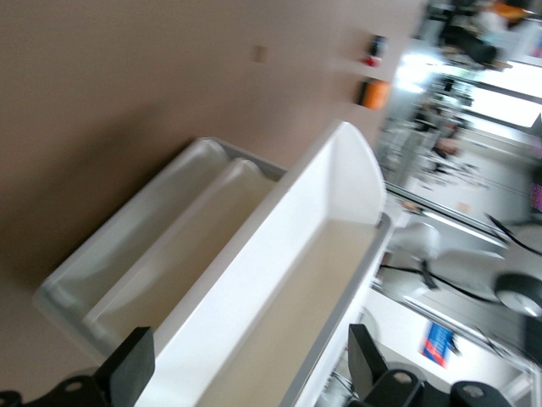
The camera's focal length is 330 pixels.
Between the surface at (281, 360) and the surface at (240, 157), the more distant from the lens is the surface at (240, 157).
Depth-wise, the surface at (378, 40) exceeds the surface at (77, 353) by 47.3 cm.
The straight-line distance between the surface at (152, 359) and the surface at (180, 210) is 32.1 cm.
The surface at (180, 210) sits 45.5 cm from the camera.
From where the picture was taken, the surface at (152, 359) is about 14.9 cm away.
